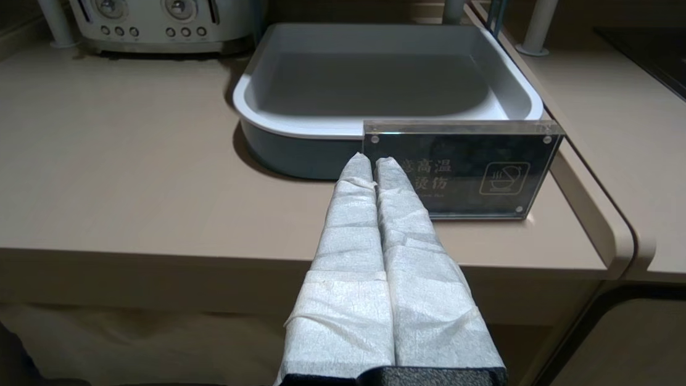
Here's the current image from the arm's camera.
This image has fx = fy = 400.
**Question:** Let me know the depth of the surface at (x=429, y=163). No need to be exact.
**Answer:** 0.31 meters

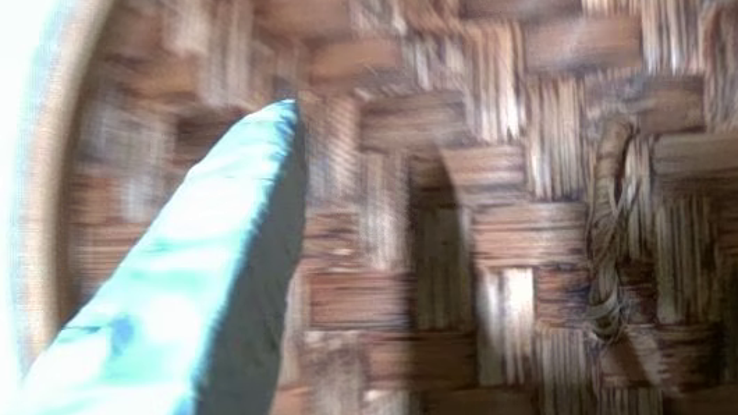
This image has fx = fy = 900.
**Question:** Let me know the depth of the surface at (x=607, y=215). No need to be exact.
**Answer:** 0.20 meters

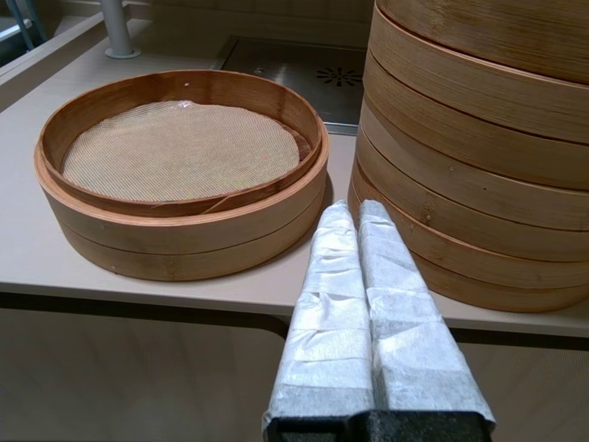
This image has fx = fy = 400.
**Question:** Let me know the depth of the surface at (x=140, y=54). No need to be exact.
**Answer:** 0.69 meters

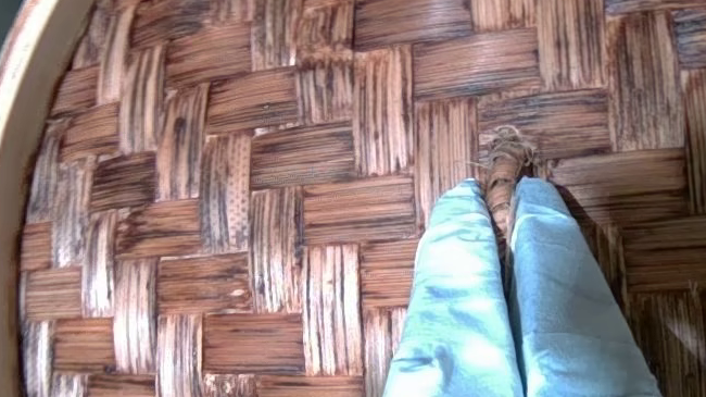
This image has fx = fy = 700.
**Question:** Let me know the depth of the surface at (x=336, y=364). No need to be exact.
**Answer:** 0.16 meters

